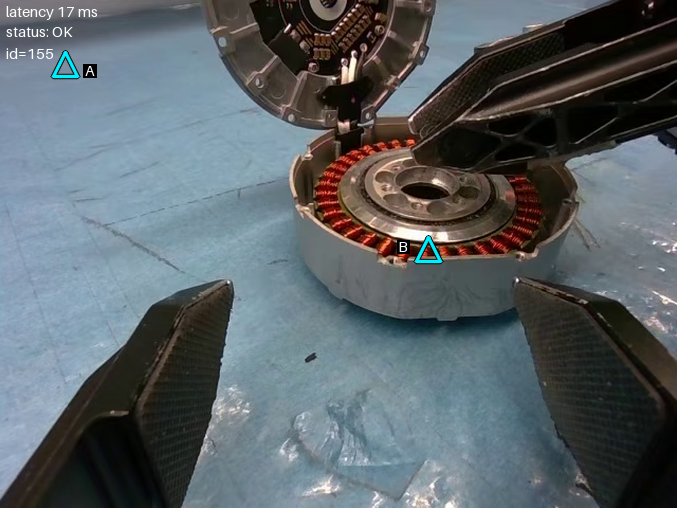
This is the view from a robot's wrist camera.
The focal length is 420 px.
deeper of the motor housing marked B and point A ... point A
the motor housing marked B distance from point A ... 37.3 centimetres
